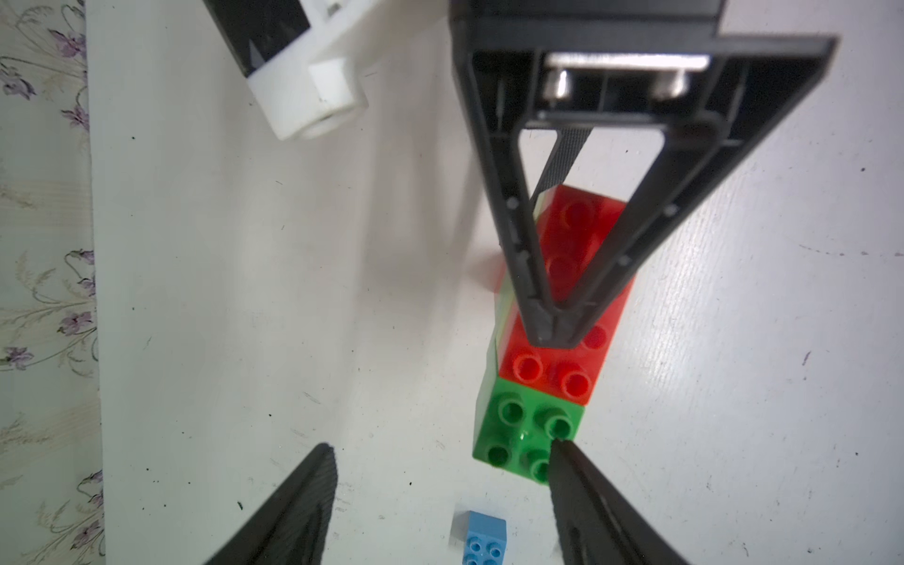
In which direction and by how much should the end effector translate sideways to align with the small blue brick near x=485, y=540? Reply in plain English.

The lateral move that lines the hand up with the small blue brick near x=485, y=540 is 3.0 cm to the right.

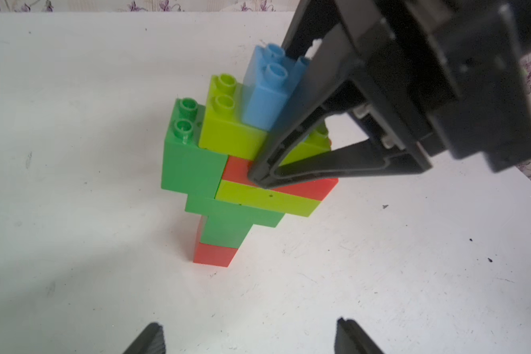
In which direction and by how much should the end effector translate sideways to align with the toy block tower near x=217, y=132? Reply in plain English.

The lateral move that lines the hand up with the toy block tower near x=217, y=132 is 1.6 cm to the left.

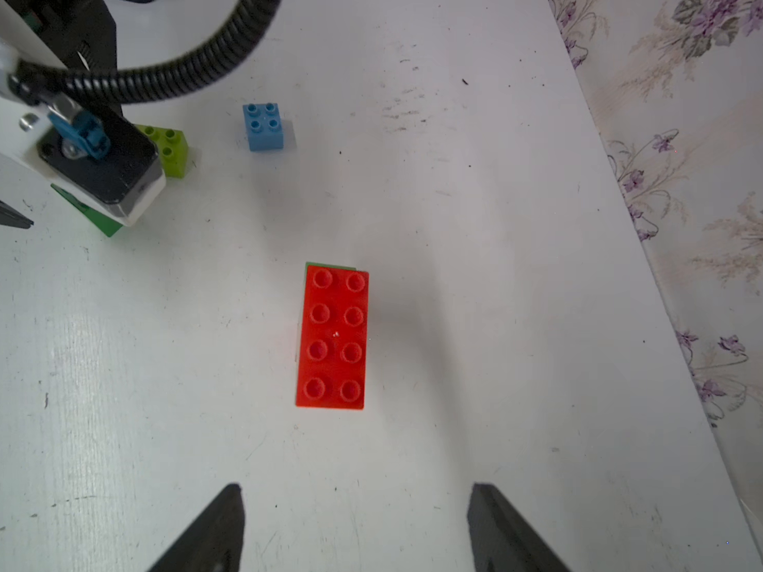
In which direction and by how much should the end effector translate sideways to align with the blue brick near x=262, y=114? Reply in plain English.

The lateral move that lines the hand up with the blue brick near x=262, y=114 is 8.7 cm to the left.

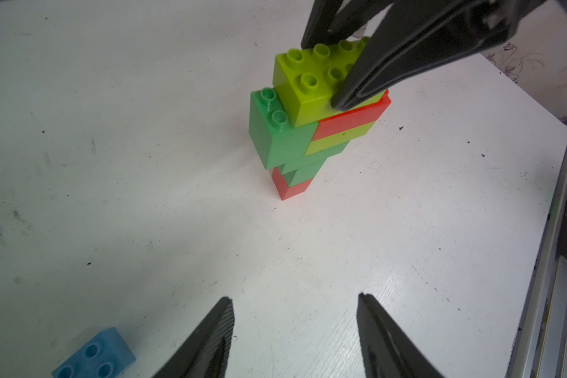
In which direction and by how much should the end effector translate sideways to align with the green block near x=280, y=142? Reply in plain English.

The lateral move that lines the hand up with the green block near x=280, y=142 is 1.1 cm to the left.

